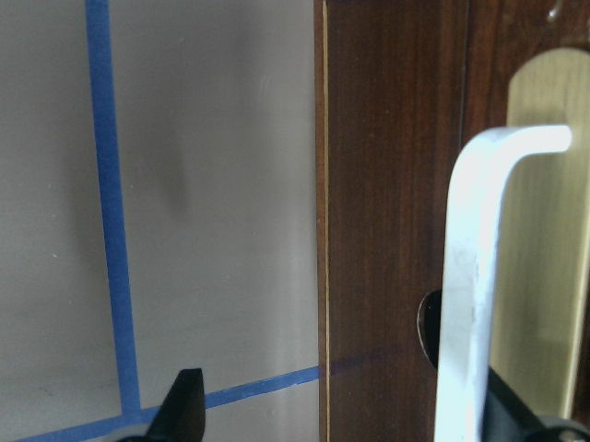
The lateral and vertical move bringing the gripper in line with the drawer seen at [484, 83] is 0.054 m right and 0.107 m up.
For the tool tip to get to the handle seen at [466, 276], move it 0.034 m right, 0.047 m up and 0.037 m back.
The drawer appears at a camera distance of 0.151 m.
In the plane normal to the approach direction, the tool must move to align with the brass plate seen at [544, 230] by 0.061 m right and 0.058 m up.
